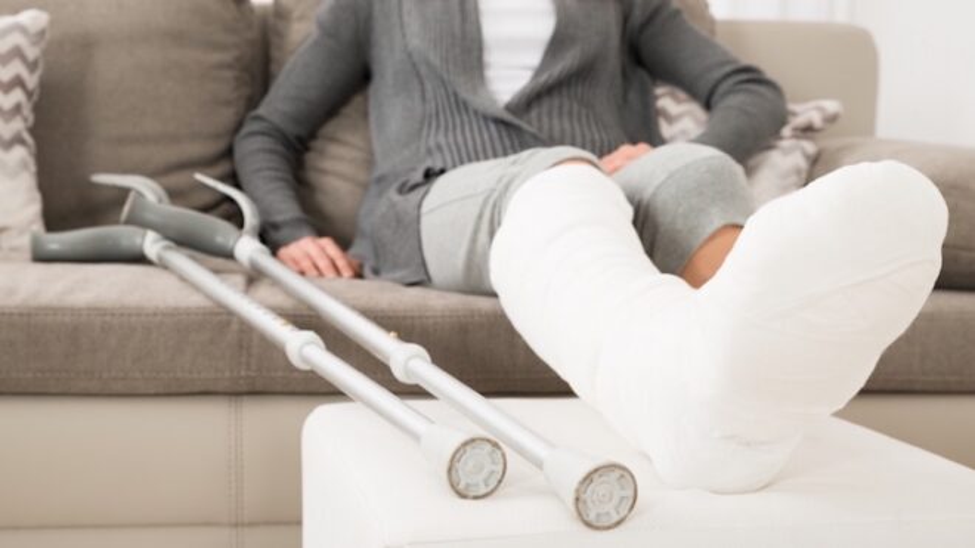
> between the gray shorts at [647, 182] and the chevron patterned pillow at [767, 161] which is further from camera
The chevron patterned pillow
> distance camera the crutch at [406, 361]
Around 1.98 m
